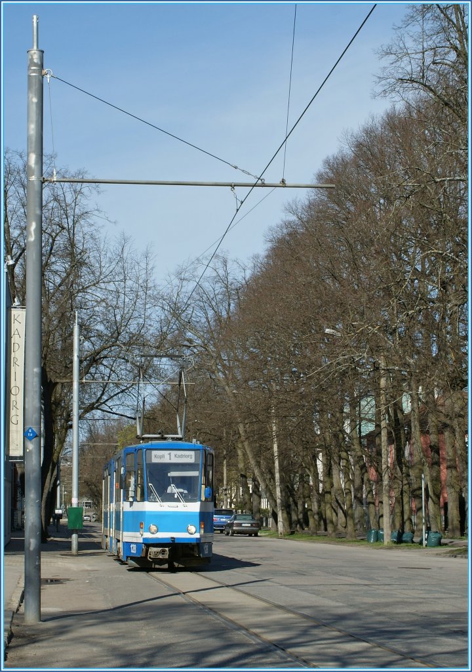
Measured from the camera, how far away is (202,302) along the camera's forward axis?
55969mm

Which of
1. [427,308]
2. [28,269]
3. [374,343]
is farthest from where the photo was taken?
[374,343]

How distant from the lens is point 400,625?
12070mm

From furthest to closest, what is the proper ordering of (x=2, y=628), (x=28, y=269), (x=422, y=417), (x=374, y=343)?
(x=422, y=417), (x=374, y=343), (x=28, y=269), (x=2, y=628)

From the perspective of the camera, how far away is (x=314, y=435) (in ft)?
153

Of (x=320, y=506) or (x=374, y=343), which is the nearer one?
(x=374, y=343)

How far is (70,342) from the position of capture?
38.1 meters

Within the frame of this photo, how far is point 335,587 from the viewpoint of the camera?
1777cm

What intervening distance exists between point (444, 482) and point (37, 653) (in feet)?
187

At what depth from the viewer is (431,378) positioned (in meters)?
27.7

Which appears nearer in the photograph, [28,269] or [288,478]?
[28,269]

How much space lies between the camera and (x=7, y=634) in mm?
10766

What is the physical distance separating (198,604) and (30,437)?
415 centimetres

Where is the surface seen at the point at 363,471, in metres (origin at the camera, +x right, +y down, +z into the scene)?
(6.42, 6.82, 46.59)

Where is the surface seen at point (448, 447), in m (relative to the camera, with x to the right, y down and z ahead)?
(9.59, 5.02, 41.81)

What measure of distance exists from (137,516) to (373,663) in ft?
43.6

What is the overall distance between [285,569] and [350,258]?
17824 mm

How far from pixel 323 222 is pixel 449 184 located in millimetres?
13973

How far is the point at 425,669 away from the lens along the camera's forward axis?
8.73m

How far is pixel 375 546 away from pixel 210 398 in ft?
51.7

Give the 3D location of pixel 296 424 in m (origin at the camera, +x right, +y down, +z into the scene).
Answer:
(2.70, 3.93, 41.22)

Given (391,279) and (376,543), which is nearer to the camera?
(391,279)

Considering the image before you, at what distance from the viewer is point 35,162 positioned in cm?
1252
